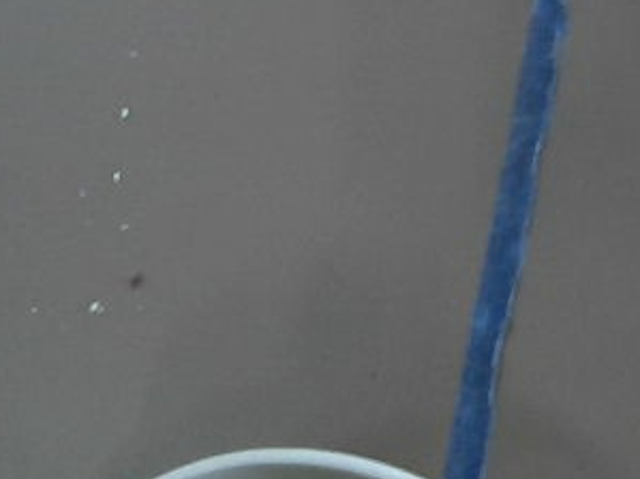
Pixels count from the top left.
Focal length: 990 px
- distance from camera to pixel x=238, y=345 (inches): 10.6
- additional distance pixel x=270, y=306 beyond pixel x=630, y=289 (inches): 2.0
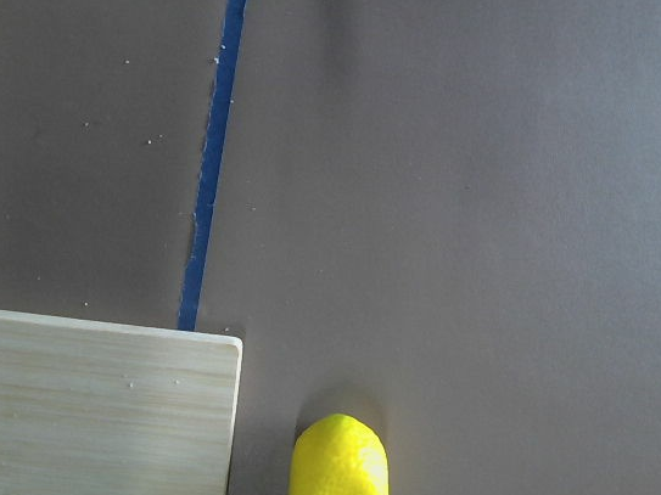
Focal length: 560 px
- distance from camera to pixel x=604, y=397 (inches): 13.2
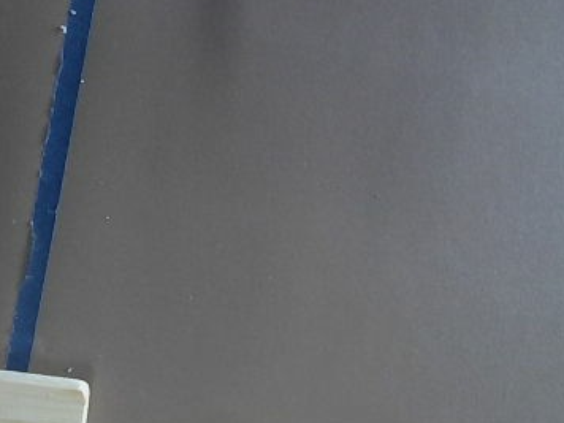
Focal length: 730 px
- distance from camera to pixel x=507, y=51 (inches): 13.7
